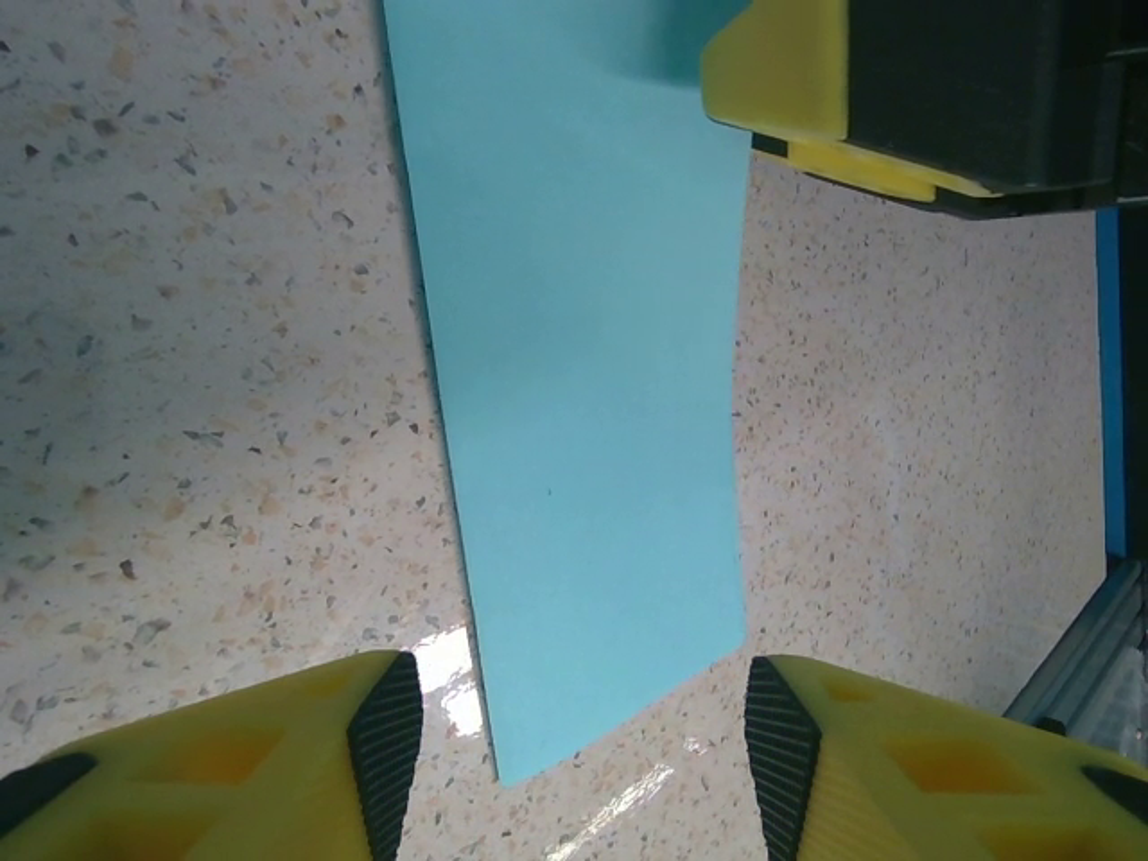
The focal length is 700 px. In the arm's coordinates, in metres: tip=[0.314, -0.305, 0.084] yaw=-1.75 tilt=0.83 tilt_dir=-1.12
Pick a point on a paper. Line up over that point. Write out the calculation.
Paper: pixel (574, 359)
Where the gripper would land: (361, 584)
Gap right in the picture ≈ 0.057 m
Gap up in the picture ≈ 0.051 m
Picture right, in the arm's axes = (cos(yaw), sin(yaw)) = (cos(-1.75), sin(-1.75)) = (-0.178, -0.984)
Picture up, in the arm's axes = (-sin(yaw), cos(yaw)) = (0.984, -0.178)
Move = gap right * picture right + gap up * picture up = 0.057 * (-0.178, -0.984) + 0.051 * (0.984, -0.178) = (0.040, -0.065) m
Goal = tip + move = (0.314, -0.305) + (0.040, -0.065) = (0.354, -0.370) m
Length of the move = sqrt(0.040^2 + (-0.065)^2) = 0.076 m
Lined up before moving (within 0.02 m)? 0.076 >= 0.02, so no
